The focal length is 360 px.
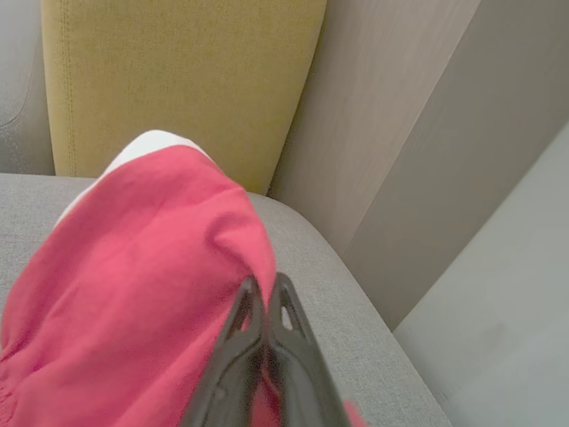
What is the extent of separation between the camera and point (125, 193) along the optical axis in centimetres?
13.0

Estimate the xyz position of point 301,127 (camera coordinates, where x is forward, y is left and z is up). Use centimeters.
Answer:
(52.0, -2.3, 11.9)

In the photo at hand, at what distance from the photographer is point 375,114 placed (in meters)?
0.407

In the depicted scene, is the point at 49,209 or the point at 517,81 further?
the point at 517,81

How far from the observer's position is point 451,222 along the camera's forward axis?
1.603ft

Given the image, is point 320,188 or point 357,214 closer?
point 357,214

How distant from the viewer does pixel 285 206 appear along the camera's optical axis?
1.509 ft

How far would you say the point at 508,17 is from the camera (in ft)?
1.068

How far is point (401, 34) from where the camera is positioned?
373 millimetres

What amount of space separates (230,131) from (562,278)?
44.6 centimetres

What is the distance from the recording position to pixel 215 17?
0.391 m

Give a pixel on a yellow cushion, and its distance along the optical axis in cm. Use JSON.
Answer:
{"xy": [182, 61], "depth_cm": 40.1}

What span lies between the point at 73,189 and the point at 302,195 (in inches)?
11.61

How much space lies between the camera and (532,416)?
0.442 metres

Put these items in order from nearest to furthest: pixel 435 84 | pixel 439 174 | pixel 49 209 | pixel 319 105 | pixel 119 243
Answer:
pixel 119 243
pixel 49 209
pixel 435 84
pixel 439 174
pixel 319 105

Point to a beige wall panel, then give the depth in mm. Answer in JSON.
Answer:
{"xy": [414, 112], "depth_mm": 363}

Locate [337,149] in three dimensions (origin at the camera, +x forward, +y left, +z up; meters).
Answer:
(0.459, -0.065, 0.078)

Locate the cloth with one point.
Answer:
[125,314]

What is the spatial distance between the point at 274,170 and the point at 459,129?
25.3 cm

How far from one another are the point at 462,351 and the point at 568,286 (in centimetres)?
17.5
